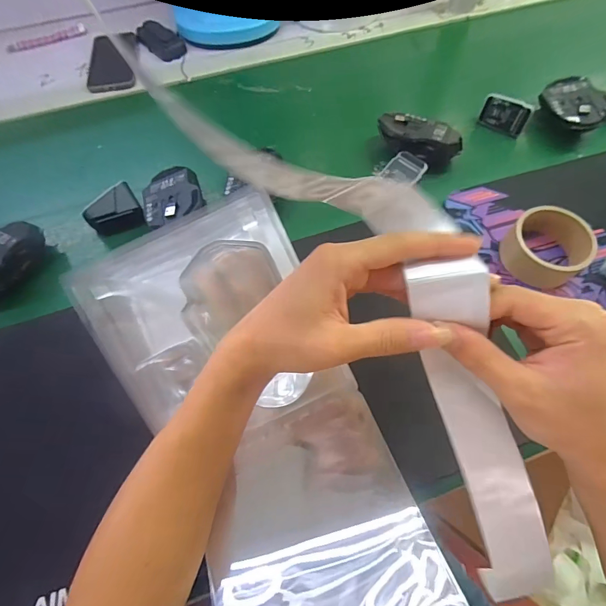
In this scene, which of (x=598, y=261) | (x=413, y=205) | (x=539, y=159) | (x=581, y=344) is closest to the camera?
(x=581, y=344)

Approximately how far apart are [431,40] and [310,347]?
32.14 inches

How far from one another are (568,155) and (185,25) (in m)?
0.67

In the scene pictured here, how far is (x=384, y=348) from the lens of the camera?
0.21 metres

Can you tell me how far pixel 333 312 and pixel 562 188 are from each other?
1.548ft

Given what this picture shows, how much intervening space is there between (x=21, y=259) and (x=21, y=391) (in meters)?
0.24

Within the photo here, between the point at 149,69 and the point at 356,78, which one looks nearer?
the point at 149,69

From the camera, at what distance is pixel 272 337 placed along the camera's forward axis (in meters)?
0.22

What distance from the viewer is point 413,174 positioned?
483 millimetres

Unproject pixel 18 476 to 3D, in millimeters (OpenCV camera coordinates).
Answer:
(-459, 279, 605)

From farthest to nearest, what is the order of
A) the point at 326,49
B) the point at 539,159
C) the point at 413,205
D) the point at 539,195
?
the point at 326,49 > the point at 539,159 > the point at 539,195 > the point at 413,205

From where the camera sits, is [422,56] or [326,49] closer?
[326,49]

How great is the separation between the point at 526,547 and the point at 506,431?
0.08 meters

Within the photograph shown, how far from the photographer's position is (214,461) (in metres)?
0.24

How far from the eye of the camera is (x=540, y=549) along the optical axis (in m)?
0.25

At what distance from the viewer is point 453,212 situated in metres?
0.49

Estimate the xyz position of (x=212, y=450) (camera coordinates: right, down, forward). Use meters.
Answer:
(-0.057, 0.093, 0.236)

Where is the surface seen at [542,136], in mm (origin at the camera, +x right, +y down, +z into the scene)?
(376, -261, 589)

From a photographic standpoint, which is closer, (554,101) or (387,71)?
(554,101)

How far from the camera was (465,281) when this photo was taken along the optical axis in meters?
0.21

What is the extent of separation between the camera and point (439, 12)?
0.71 meters

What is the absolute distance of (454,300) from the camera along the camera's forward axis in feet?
0.70

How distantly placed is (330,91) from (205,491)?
0.75m
